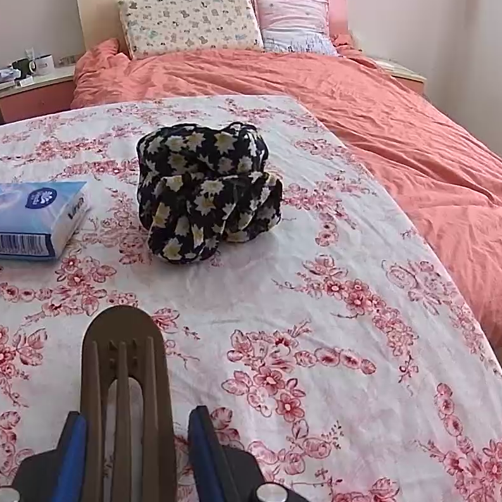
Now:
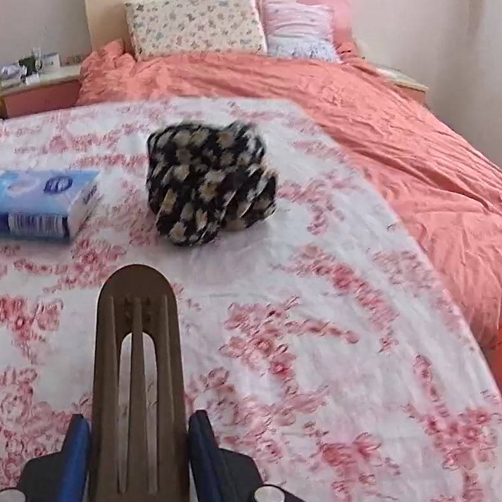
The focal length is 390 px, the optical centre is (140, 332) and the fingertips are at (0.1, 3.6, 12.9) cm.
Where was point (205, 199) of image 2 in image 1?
[202, 212]
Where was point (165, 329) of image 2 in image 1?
[151, 375]
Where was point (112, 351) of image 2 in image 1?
[96, 400]
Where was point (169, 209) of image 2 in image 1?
[162, 224]
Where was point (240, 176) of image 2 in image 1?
[241, 185]
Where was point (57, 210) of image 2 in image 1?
[40, 227]
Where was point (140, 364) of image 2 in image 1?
[125, 414]
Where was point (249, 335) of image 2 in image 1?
[254, 369]
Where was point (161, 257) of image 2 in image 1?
[154, 277]
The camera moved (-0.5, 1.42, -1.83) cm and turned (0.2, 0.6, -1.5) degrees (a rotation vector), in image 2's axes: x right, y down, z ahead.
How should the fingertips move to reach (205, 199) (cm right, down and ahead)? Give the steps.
Match in image 1: (202, 212)
Lens distortion: too large to triangulate
Depth ≈ 17.9 cm
Right of the camera ≈ 3.1 cm
Down from the camera ≈ -6.4 cm
From the fingertips = (right, down, depth) - fingertips = (3.1, -6.4, 17.9) - (0.1, 3.6, 12.9) = (3.0, -10.0, 5.0) cm
Would the fingertips close on that exact spot? no
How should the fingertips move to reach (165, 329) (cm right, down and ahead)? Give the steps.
Match in image 1: (151, 375)
Lens distortion: small
Without the rotation = (151, 375) rotated by (-0.2, -0.6, 1.5) degrees = (146, 377)
Parallax in y = 377 - 329 = 48 px
Pixels from centre = 377 - 332 = 45 px
Depth = (focal length · move down - pixels from centre · move ahead) / parallax = (390 · 1.42 - 45 · (-1.83)) / 48 = (553.8 - (-82.35)) / 48 = 636.15 / 48 = 13.3 cm
Right of the camera = (x - centre x) · depth / focal length = (165 - 140) · 13.3 / 390 = 0.9 cm
Down from the camera = (y - centre y) · depth / focal length = (329 - 332) · 13.3 / 390 = -0.1 cm
From the fingertips = (right, down, depth) - fingertips = (0.9, -0.1, 13.3) - (0.1, 3.6, 12.9) = (0.8, -3.7, 0.4) cm
Would the fingertips close on that exact spot? no
